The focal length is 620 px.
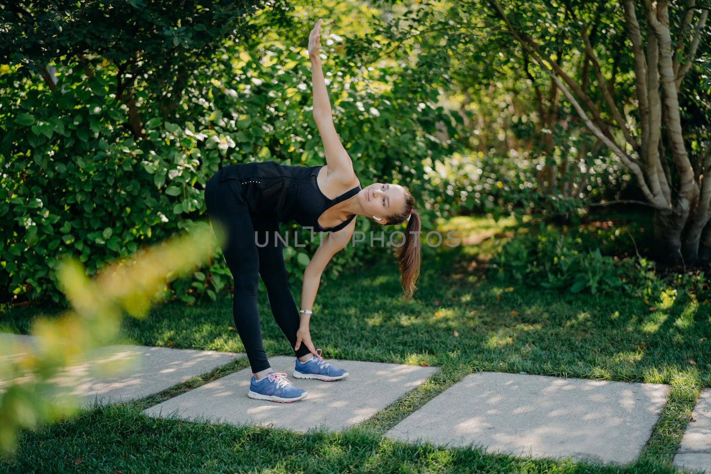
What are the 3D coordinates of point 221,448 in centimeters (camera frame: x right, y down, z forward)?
(-54, 84, 247)

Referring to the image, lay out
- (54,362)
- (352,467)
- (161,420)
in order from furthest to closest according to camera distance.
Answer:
(161,420) > (352,467) > (54,362)

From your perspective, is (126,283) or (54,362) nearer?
(54,362)

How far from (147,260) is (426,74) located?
279 cm

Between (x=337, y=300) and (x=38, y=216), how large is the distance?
2315 mm

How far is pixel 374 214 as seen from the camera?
3.01 m

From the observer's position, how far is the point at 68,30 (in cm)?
366

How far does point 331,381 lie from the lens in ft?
10.9

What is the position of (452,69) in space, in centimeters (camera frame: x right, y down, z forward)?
(103, -178, 657)

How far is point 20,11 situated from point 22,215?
138 cm

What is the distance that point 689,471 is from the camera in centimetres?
219

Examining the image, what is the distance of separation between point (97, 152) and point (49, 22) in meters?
1.10

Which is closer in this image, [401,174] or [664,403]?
[664,403]

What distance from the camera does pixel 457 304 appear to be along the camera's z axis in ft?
16.2

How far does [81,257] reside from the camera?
182 inches

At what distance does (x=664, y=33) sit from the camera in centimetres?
445

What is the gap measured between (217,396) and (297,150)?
2.62m

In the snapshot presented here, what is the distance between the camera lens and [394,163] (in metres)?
5.81

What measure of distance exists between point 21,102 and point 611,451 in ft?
13.4

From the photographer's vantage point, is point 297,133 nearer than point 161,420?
No

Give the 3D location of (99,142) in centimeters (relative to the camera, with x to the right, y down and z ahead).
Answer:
(-180, -66, 436)

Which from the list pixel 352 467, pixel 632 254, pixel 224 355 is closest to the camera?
pixel 352 467

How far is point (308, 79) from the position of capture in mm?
5188
